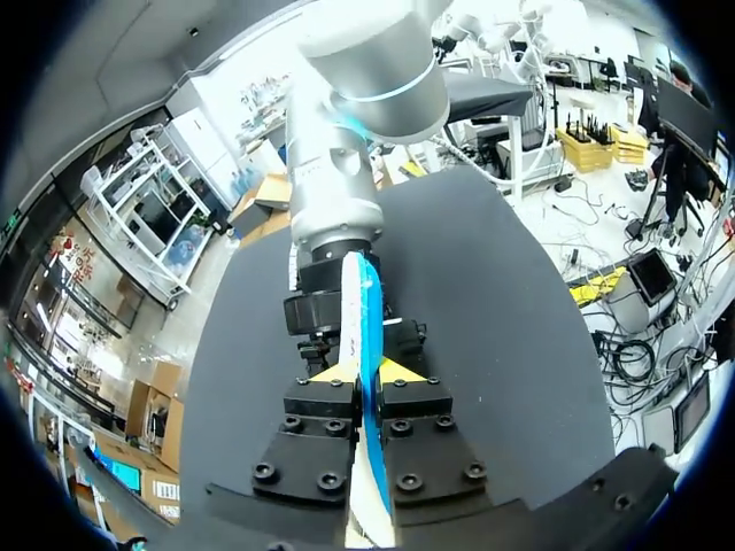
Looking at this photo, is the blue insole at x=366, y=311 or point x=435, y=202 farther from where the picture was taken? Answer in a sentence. Of the blue insole at x=366, y=311 and point x=435, y=202, the one with the larger depth is point x=435, y=202.
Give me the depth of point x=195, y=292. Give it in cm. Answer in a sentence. From the lens, point x=195, y=292 is about 229.0 centimeters away.
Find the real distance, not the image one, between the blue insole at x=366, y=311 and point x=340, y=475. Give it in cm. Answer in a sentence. The vector from the blue insole at x=366, y=311 to point x=340, y=475 has a length of 6.8 centimeters.
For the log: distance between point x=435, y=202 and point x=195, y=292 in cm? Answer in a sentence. In the real scene, point x=435, y=202 and point x=195, y=292 are separated by 286.9 centimeters, point to point.
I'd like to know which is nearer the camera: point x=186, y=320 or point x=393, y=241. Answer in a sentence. Point x=186, y=320 and point x=393, y=241 differ in depth, and the closer of them is point x=393, y=241.
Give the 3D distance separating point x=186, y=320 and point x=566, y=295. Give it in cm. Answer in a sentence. Going straight from point x=186, y=320 to point x=566, y=295 covers 288.6 centimeters.
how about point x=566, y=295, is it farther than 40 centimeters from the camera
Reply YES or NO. NO.
